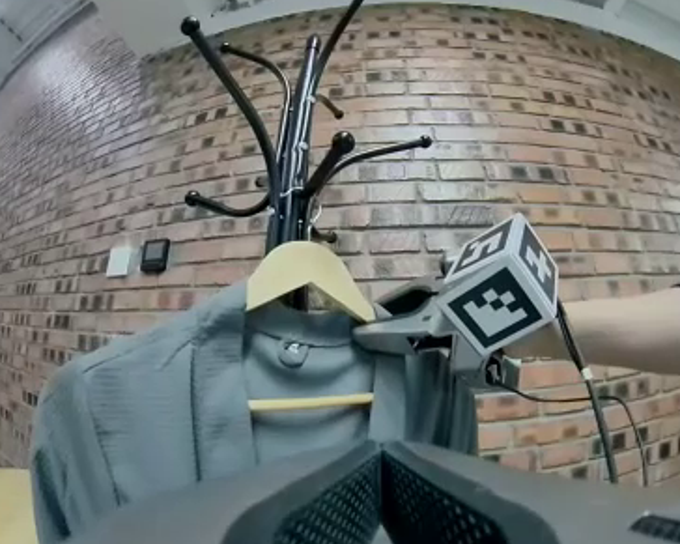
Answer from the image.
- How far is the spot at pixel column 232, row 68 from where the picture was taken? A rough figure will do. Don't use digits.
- nine hundred thirty-one millimetres
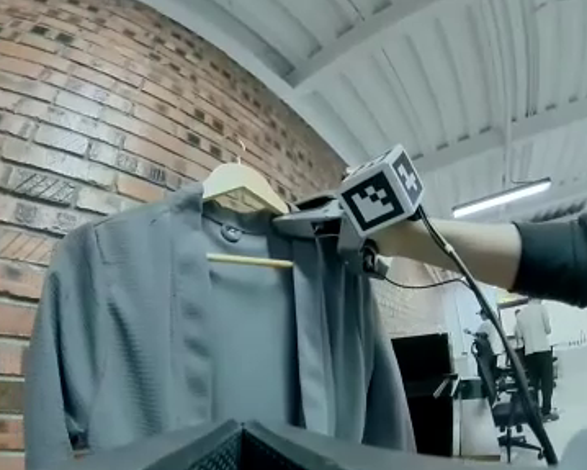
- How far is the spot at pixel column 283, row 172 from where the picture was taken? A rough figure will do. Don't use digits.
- one thousand one hundred sixteen millimetres
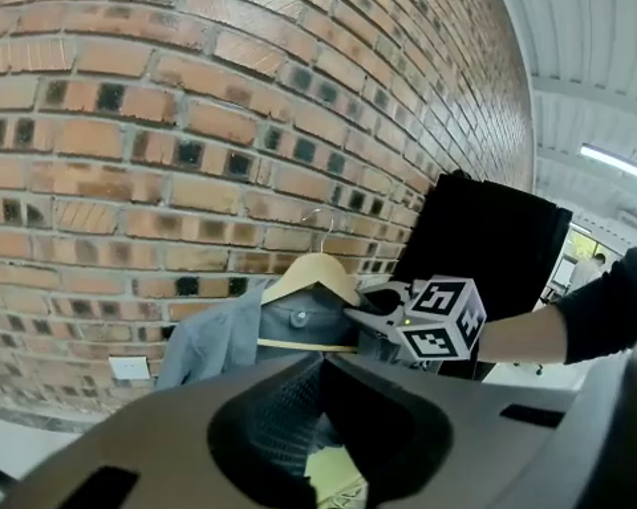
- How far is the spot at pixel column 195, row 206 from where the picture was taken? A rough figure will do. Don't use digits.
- three hundred thirteen millimetres
